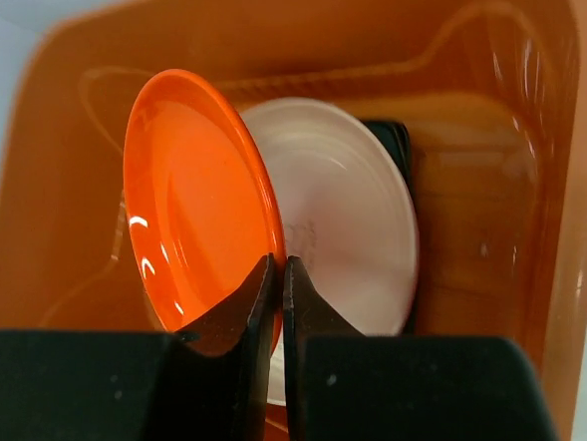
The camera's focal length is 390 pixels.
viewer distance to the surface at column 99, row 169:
36.8 cm.
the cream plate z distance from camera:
22.9 cm.
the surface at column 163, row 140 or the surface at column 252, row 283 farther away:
The surface at column 163, row 140.
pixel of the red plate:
column 193, row 195
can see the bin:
Yes.
